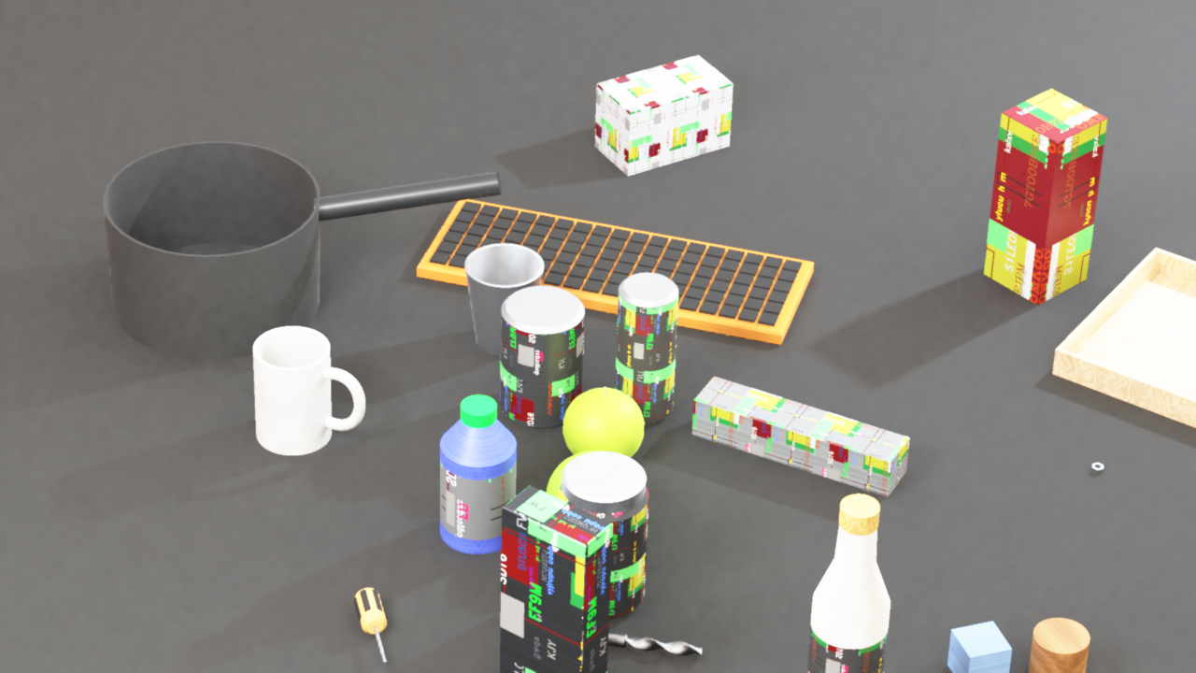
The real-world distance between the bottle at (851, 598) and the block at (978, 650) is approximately 0.6 feet.
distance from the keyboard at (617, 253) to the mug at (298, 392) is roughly 1.4 feet
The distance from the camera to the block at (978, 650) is 9.0 feet.
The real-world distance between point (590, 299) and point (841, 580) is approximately 2.2 feet.
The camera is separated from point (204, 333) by 10.2 feet.
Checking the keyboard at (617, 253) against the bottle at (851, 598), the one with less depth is the bottle.
